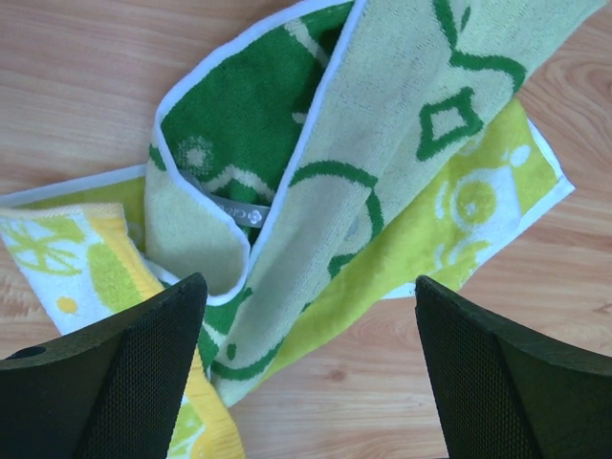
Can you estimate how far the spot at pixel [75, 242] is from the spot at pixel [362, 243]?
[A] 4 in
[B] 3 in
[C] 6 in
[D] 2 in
C
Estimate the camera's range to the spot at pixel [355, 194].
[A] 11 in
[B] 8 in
B
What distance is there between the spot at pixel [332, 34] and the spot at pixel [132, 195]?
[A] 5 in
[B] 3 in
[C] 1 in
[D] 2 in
A
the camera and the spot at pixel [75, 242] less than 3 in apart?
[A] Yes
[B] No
B
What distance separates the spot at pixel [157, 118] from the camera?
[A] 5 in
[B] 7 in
B
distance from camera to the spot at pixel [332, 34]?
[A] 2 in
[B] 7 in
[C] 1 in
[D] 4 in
B
